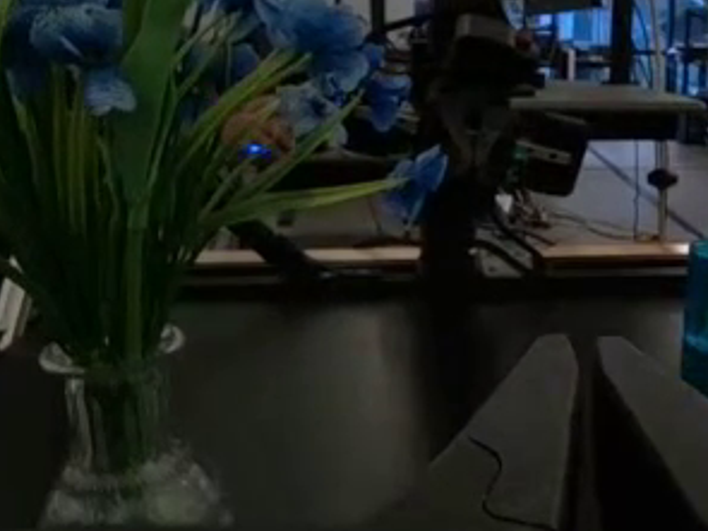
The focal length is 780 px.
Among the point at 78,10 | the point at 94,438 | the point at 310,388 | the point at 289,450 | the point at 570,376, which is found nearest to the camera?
the point at 570,376

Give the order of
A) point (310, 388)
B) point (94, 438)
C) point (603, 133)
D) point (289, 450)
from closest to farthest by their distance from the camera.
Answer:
1. point (94, 438)
2. point (289, 450)
3. point (310, 388)
4. point (603, 133)

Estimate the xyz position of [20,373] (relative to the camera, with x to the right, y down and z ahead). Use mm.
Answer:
(-242, 79, 647)

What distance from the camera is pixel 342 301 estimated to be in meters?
0.77

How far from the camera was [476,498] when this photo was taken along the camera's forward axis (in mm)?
63

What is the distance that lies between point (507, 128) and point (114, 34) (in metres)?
0.39

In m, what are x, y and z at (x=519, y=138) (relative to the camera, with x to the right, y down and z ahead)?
(0.132, -0.101, 0.611)

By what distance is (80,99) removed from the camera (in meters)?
0.27

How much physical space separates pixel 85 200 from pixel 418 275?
51.0cm

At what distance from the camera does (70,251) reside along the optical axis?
300 millimetres

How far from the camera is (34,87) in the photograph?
0.27m

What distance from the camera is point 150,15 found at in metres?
0.25

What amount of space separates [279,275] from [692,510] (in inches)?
29.17

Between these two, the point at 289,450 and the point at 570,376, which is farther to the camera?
the point at 289,450

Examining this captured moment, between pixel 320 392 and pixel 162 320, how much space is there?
25.9 cm

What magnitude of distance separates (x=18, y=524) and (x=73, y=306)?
19.1 cm

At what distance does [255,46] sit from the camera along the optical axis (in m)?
0.32

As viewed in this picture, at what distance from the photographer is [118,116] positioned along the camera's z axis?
0.851 ft

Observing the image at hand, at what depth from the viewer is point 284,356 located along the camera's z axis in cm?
64.3

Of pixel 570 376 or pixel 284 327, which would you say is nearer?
pixel 570 376

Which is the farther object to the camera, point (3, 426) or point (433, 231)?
point (433, 231)

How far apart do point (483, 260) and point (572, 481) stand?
73.6 centimetres

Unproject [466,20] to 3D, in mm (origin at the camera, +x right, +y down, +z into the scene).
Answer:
(87, -189, 595)
